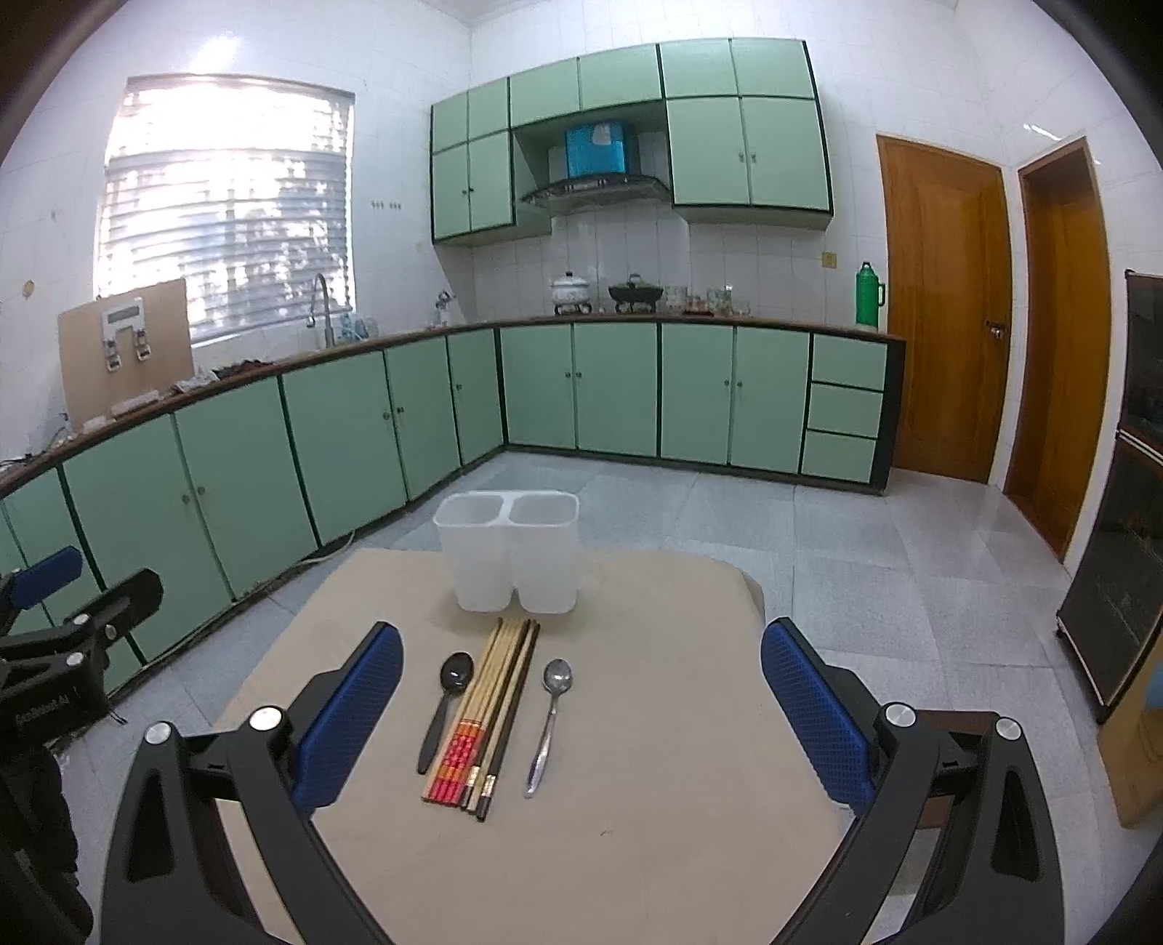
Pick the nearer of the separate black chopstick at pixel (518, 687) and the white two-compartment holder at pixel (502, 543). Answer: The separate black chopstick is closest.
